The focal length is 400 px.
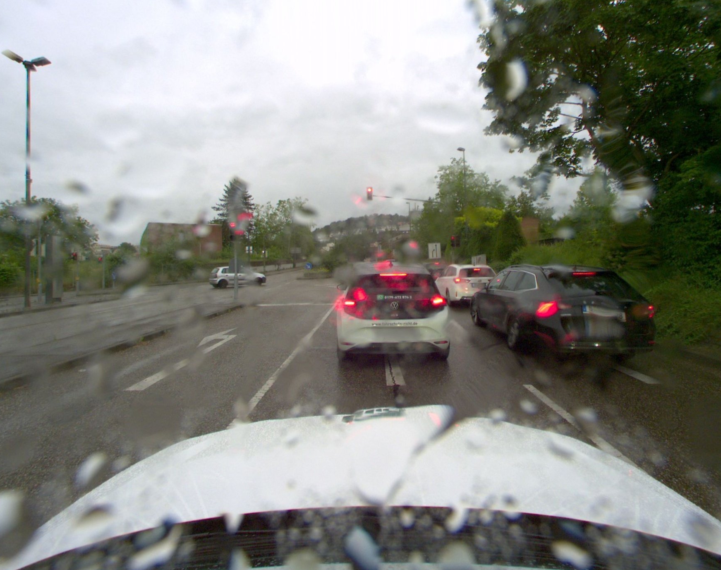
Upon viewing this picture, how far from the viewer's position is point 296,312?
1271 centimetres

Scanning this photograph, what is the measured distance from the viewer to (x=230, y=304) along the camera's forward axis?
13958mm

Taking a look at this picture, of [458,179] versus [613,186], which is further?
[458,179]

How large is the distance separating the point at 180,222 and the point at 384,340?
3132 inches

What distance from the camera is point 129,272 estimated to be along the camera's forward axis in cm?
3855

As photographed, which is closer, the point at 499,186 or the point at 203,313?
the point at 203,313

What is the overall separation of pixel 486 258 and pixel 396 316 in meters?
22.7

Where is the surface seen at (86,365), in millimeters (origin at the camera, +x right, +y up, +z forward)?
(-4295, -1227, 6466)

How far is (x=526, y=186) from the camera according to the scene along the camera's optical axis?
15.6 meters

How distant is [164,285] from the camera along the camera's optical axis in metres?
38.1

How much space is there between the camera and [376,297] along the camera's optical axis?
580cm

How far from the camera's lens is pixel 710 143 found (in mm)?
9890

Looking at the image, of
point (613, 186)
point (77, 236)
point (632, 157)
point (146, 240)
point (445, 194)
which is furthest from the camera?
point (146, 240)

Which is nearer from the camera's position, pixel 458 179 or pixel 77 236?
pixel 458 179

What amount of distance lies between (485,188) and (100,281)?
153 feet

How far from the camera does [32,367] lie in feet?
19.3

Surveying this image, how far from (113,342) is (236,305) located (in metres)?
6.33

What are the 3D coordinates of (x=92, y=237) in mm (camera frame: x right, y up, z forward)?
(-48040, 8522, 72415)

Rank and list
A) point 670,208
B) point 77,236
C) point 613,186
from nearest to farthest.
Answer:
1. point 670,208
2. point 613,186
3. point 77,236

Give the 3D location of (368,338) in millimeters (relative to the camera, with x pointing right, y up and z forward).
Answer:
(114, -757, 5874)

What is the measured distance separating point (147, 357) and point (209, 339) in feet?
5.25

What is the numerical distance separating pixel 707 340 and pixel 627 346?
2.80 m

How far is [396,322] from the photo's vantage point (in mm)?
5848
